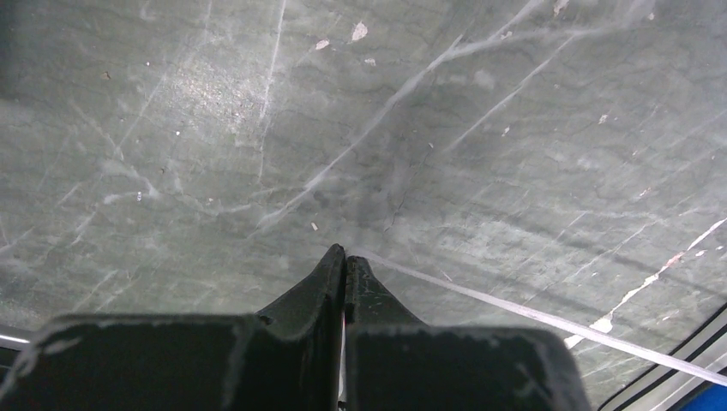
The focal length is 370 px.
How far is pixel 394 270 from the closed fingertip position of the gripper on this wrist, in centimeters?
4.3

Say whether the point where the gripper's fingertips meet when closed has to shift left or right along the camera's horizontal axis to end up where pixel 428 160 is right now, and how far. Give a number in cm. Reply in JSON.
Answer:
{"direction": "right", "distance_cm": 3.3}

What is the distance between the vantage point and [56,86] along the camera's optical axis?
128 mm

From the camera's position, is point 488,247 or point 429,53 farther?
point 488,247

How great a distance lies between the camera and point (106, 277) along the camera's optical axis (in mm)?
179

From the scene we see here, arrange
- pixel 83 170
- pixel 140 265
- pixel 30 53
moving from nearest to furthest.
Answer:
pixel 30 53 < pixel 83 170 < pixel 140 265

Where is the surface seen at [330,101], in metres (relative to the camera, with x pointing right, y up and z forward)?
(-0.012, 0.039, 0.136)

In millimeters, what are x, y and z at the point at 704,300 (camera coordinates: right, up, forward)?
(193, -53, 207)

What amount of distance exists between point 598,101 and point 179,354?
0.161m

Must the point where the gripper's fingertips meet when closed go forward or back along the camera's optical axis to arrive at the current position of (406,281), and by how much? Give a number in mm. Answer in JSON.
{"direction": "forward", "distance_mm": 39}

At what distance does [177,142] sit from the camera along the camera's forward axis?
14.2 cm

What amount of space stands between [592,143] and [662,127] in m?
0.027

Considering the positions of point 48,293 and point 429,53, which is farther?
point 48,293

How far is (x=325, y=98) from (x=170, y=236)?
0.096m

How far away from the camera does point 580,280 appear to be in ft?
0.635

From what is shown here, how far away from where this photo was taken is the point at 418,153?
14.9 centimetres

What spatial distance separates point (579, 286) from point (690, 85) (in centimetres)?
10.6

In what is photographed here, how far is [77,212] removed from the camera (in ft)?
0.516

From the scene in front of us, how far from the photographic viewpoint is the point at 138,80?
0.129m

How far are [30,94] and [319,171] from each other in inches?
4.15

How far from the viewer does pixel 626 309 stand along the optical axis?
20.9 centimetres

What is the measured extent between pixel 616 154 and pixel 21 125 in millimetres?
233

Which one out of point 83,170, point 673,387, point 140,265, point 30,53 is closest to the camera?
point 30,53

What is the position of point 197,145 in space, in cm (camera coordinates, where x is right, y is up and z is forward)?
(-6.4, 2.4, 14.3)

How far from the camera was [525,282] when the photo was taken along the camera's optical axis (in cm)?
19.2

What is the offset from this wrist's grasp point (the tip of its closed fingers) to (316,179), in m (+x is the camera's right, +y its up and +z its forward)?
(-0.013, 0.029, 0.004)

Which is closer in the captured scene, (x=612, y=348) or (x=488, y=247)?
(x=488, y=247)
